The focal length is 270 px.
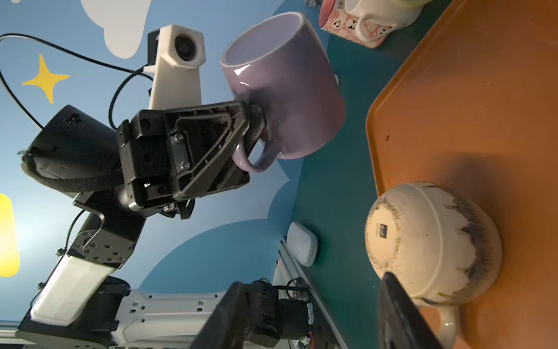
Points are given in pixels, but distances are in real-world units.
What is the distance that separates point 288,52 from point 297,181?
67.5 centimetres

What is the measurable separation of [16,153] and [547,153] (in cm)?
98.5

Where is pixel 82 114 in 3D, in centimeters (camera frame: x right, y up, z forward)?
(-17.8, 5.3, 25.3)

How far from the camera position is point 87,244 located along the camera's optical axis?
0.308 metres

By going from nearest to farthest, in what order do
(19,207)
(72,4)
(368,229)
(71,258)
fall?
(368,229)
(71,258)
(72,4)
(19,207)

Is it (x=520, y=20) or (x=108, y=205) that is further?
(x=108, y=205)

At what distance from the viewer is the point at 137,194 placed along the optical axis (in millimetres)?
200

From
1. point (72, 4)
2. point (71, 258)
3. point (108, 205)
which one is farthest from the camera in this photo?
point (72, 4)

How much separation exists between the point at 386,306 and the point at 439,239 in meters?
0.152

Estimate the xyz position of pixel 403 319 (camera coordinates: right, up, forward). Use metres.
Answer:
(0.032, -0.034, 0.070)

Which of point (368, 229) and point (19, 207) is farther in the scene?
point (19, 207)

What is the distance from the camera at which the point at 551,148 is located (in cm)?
19.0

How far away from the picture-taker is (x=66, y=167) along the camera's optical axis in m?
0.242

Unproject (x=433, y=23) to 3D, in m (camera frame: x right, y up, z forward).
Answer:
(0.216, 0.196, 0.336)

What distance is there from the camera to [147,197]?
204 millimetres

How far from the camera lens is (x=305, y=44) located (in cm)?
18.5

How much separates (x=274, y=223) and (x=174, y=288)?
12.82 inches

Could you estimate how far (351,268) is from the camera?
447 mm

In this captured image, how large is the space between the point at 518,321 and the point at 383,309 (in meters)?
0.204

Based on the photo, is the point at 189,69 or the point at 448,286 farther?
the point at 189,69

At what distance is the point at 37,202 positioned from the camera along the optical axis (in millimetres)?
727

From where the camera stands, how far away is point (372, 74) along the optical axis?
1.567 ft

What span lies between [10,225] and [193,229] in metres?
0.422
